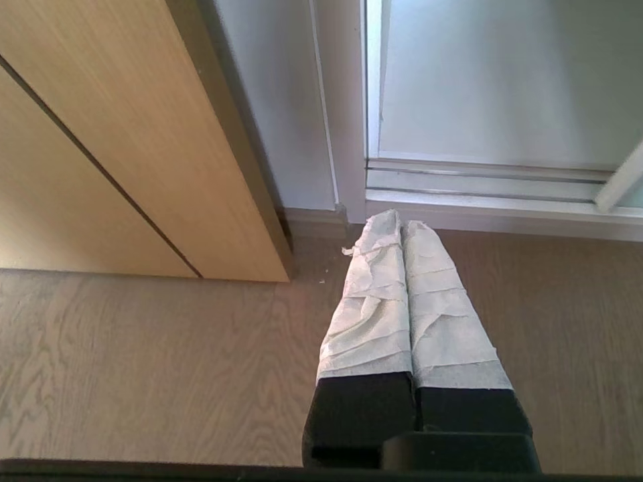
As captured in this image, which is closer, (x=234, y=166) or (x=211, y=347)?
(x=234, y=166)

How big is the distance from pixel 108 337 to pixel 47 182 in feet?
1.082

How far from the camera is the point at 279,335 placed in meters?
0.719

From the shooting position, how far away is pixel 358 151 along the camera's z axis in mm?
619

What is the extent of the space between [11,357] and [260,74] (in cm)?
63.1

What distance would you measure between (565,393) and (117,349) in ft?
2.354

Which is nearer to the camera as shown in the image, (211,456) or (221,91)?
(221,91)

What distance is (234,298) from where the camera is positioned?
0.753m

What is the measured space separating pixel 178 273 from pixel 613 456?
72.6 centimetres

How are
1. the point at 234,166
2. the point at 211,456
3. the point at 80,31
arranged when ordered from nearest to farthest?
1. the point at 80,31
2. the point at 234,166
3. the point at 211,456

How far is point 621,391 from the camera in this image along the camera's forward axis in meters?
0.636

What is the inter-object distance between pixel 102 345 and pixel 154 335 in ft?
0.276

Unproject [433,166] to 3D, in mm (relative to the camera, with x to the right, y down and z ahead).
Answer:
(202, -134, 773)

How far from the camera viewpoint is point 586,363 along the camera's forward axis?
660mm

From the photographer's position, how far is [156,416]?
2.216 feet

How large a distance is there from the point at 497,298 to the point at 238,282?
1.464ft

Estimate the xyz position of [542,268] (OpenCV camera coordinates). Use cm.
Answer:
(39.2, 4.8, 74.1)

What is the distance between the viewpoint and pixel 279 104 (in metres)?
0.526

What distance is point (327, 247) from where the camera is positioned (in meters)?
0.793

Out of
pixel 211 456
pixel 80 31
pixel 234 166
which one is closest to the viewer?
pixel 80 31

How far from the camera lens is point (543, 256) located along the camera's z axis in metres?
0.750

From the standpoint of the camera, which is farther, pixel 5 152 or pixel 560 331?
pixel 560 331

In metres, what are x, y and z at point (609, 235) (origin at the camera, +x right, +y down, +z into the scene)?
(0.518, -0.009, 0.740)
